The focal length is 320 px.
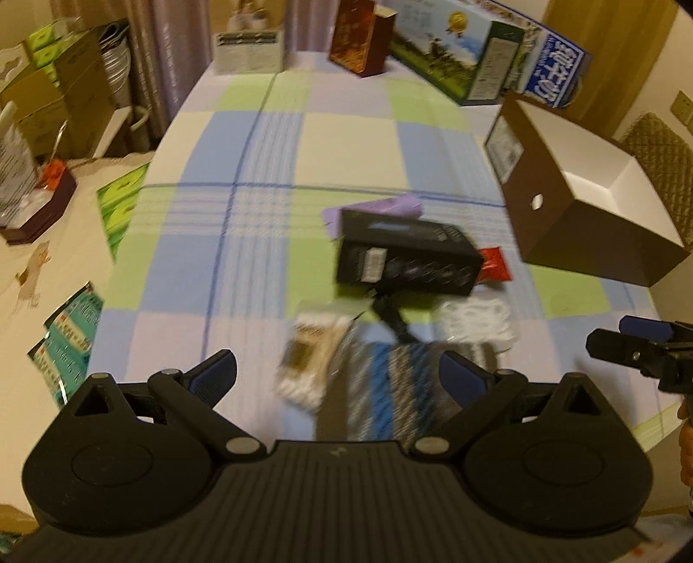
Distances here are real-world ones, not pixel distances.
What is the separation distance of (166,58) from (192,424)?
1.71 m

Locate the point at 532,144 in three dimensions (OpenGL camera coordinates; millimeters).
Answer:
(251, 169, -339)

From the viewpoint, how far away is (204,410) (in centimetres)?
7.3

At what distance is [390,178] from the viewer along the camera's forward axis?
0.41 metres

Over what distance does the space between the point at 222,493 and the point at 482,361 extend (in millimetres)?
224

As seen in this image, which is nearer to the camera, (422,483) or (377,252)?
(422,483)

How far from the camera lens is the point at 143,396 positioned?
3.21 inches

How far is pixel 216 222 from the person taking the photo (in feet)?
1.12

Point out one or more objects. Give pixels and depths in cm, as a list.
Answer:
- brown box (584, 203): 26.3 cm
- black carton (407, 259): 26.4 cm

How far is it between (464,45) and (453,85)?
0.313 feet

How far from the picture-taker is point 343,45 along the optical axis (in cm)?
53.1

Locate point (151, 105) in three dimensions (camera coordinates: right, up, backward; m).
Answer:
(-0.961, 0.874, -1.291)

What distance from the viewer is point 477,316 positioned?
0.29 m

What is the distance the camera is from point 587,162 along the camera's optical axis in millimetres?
462

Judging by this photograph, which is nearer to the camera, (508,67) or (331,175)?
(331,175)

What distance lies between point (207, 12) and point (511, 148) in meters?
1.44

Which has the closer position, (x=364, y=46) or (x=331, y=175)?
(x=331, y=175)

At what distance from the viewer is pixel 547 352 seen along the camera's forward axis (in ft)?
0.99
